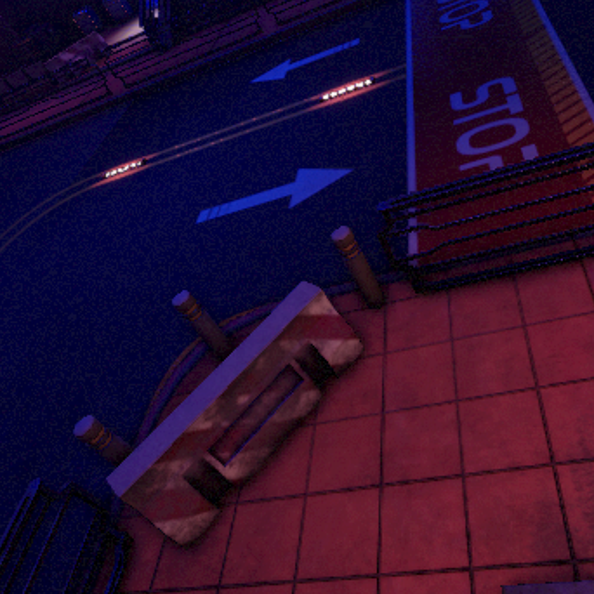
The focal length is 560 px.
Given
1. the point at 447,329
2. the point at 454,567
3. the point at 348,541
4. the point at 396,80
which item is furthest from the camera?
the point at 396,80

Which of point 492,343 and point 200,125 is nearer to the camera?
point 492,343

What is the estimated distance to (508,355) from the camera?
4.96 m

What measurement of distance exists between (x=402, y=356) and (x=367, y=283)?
2.89ft

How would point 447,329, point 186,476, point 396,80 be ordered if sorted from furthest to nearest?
point 396,80, point 447,329, point 186,476

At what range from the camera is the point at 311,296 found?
5.38 m

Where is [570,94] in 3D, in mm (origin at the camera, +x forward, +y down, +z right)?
(7584, -2945, 3991)

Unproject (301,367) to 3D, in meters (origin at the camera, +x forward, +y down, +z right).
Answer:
(5.50, 0.68, 0.07)

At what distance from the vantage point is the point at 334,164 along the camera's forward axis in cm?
921

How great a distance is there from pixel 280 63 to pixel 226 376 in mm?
11011

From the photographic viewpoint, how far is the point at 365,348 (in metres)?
5.82

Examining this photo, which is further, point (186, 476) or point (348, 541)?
point (186, 476)

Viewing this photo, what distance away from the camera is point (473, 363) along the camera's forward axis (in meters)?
5.07

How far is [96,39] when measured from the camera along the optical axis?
2246 centimetres

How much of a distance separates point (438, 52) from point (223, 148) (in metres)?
4.76

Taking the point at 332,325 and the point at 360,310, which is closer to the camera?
the point at 332,325

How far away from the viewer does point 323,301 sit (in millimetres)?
5456

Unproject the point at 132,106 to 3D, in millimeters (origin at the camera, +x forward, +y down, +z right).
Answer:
(16776, -5641, -4741)

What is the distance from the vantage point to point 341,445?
16.9ft

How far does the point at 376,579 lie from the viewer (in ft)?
13.8

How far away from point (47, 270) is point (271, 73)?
693 centimetres

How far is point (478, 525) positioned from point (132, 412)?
178 inches

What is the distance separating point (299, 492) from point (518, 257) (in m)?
3.23
